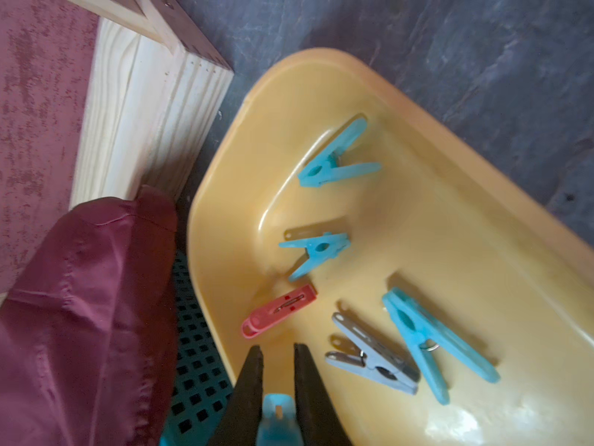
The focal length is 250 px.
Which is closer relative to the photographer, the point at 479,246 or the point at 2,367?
the point at 479,246

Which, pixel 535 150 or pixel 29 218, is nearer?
pixel 535 150

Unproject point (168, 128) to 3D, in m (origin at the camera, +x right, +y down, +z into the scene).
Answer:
(-0.126, -0.086, 0.233)

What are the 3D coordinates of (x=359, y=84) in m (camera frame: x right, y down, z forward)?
(0.024, -0.051, 0.101)

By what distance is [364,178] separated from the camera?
162 mm

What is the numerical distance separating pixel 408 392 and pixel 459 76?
158 mm

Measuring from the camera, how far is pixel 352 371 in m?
0.162

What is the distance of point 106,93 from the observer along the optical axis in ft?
1.195

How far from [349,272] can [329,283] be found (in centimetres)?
1.8

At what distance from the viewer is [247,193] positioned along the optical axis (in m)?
0.189

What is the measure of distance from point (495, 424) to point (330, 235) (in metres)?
0.118

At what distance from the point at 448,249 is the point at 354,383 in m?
0.103

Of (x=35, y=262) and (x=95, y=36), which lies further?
(x=95, y=36)

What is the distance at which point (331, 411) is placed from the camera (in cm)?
6.9

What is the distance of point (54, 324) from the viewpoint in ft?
0.543

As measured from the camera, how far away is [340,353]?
0.176 meters

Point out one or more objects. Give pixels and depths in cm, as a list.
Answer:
- tray (502,251): 12.6 cm
- clothespin (277,418): 7.0 cm

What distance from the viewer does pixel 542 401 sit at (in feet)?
0.398
